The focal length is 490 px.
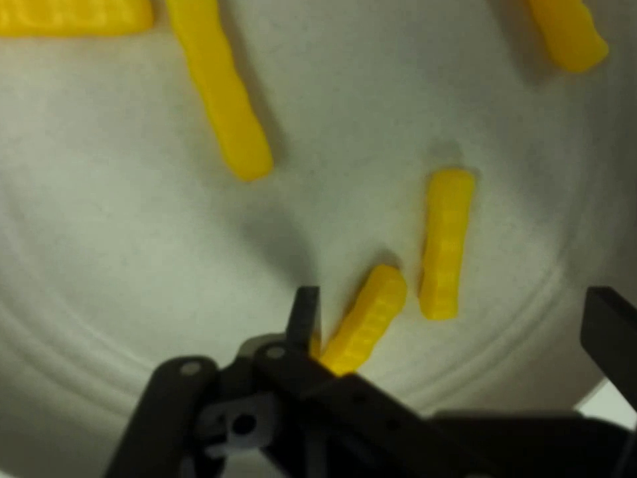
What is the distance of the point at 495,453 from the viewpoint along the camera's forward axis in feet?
0.272

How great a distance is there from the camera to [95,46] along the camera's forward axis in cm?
13.5

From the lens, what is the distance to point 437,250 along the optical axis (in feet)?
0.513

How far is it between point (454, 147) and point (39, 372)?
0.150 meters

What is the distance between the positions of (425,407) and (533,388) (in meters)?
0.041

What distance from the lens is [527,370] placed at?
177mm

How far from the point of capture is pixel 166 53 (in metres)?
0.137

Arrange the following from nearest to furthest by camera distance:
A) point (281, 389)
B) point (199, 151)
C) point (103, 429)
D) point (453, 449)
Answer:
point (453, 449), point (281, 389), point (199, 151), point (103, 429)

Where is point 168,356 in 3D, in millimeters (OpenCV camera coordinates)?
(-52, 41, 173)

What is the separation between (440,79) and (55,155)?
0.374ft

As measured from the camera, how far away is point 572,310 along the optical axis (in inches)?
6.75

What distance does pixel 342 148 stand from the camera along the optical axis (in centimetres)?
15.1

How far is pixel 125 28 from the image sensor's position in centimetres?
12.7

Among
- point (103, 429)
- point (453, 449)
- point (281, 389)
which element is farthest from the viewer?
point (103, 429)

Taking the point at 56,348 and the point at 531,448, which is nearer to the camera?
the point at 531,448

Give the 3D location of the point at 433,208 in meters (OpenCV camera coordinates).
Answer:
(0.037, -0.010, 0.154)

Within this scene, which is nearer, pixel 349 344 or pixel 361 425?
pixel 361 425

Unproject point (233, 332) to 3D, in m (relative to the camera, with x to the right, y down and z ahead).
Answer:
(-0.029, 0.032, 0.172)

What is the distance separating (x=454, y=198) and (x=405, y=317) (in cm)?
5.1

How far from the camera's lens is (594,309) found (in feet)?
0.475

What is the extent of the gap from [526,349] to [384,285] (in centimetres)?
6.5

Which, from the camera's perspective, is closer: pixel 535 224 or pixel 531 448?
pixel 531 448

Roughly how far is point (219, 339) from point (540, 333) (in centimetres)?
11.8
